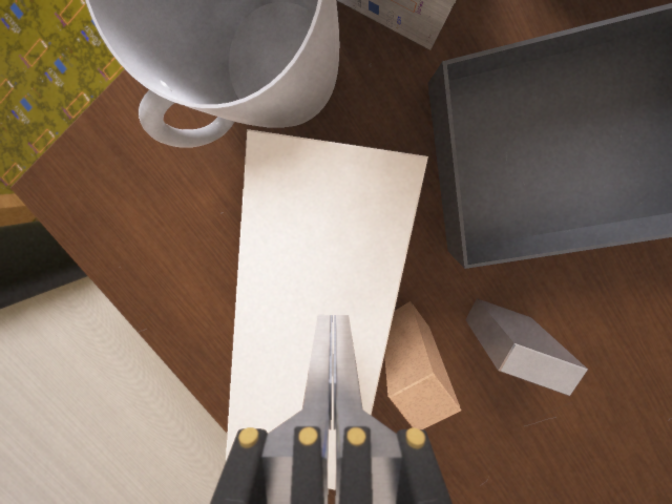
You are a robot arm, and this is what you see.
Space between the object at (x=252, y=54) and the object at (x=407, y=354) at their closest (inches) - 6.0 inches
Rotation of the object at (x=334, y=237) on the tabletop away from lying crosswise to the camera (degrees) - 81°
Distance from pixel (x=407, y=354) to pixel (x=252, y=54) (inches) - 8.9 inches
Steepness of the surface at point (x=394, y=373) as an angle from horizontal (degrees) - 90°
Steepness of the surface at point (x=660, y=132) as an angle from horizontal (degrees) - 0°
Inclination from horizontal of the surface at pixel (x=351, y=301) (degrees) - 0°
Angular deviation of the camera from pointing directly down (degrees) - 16°
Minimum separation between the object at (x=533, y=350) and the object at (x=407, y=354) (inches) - 1.1 inches
